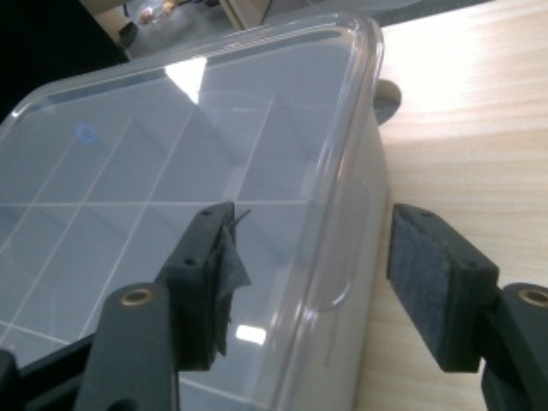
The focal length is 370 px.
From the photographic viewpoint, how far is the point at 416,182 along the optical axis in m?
0.205

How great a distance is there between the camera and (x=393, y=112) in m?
0.236

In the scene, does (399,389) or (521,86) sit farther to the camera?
(521,86)

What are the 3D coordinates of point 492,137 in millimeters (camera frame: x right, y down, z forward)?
(117, -36, 196)

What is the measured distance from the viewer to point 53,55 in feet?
3.312

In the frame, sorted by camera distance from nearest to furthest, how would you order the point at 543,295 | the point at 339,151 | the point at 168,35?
the point at 543,295, the point at 339,151, the point at 168,35

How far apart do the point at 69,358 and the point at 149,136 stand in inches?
7.61

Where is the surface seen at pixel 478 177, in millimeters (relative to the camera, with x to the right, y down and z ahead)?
(106, -15, 190)

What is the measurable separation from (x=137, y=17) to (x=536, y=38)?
2.146 meters

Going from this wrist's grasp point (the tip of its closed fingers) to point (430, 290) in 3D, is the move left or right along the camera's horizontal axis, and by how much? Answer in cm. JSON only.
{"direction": "right", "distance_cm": 2.4}

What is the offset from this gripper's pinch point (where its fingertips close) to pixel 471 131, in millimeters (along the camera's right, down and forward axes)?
(100, -48, 92)

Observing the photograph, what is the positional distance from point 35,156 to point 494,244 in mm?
312

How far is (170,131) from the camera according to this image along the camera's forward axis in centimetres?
23.3

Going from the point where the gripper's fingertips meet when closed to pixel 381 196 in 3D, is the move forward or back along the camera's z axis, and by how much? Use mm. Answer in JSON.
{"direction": "forward", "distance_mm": 82}

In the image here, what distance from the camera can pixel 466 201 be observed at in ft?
0.613

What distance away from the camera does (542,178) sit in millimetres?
175

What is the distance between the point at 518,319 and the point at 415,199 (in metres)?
0.145

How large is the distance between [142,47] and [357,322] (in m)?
1.932

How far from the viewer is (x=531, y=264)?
160mm

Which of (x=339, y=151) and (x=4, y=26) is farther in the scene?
(x=4, y=26)

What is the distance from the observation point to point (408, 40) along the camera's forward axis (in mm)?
260

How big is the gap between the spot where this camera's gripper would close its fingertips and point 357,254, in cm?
5.9

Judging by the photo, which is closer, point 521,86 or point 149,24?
point 521,86

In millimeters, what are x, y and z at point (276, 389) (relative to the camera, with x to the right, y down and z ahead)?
(1, 51, 103)

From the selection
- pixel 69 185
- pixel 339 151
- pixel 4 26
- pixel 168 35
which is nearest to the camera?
pixel 339 151

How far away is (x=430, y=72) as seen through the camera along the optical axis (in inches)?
9.34

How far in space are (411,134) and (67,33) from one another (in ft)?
3.692
